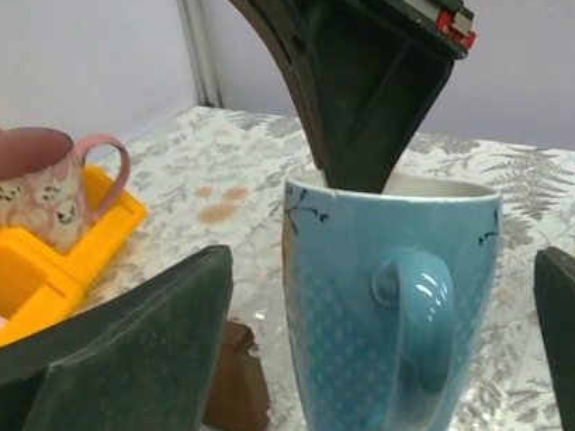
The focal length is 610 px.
Operator: Compare the blue mug @ [336, 330] with the surface at [352, 89]: which one is closer to the camera?
Robot: The blue mug @ [336, 330]
Operator: Give an estimate of the distance between the handle @ [415, 323] and the blue mug @ [336, 330].
Robot: 43 millimetres
Operator: depth of the handle @ [415, 323]
Robot: 167 millimetres
Operator: How far off is the surface at [232, 190] from whoever took this picture?
Robot: 690 millimetres
Operator: How far off is the surface at [561, 291] from whoever took this picture?
Robot: 123 millimetres
